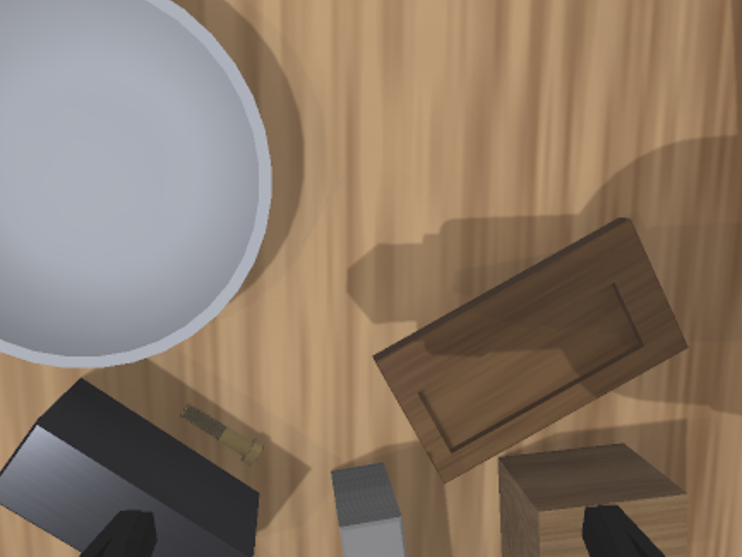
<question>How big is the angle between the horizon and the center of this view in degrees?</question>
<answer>81°</answer>
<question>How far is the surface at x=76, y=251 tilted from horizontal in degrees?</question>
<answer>0°</answer>
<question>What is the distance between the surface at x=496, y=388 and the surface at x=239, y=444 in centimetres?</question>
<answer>7.6 cm</answer>
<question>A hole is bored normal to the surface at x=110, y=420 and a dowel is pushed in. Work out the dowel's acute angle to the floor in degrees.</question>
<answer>0°</answer>
